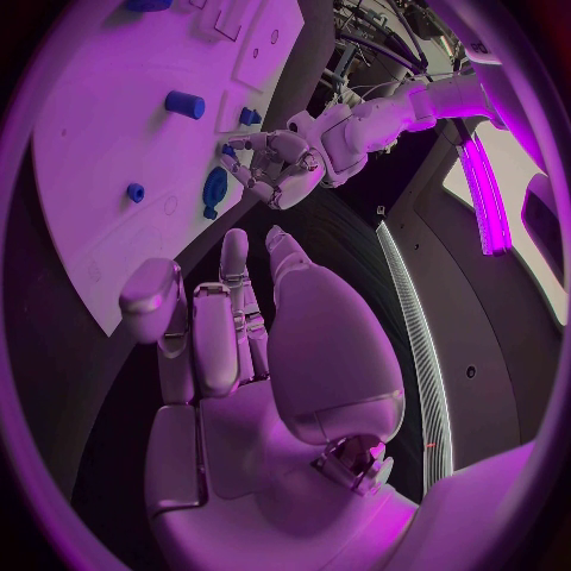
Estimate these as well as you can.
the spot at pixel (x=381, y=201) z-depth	2506 mm.
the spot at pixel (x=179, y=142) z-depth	134 mm.
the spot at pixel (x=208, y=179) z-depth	230 mm.
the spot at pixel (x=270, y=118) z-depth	324 mm.
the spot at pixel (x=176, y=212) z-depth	196 mm.
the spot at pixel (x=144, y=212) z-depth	137 mm.
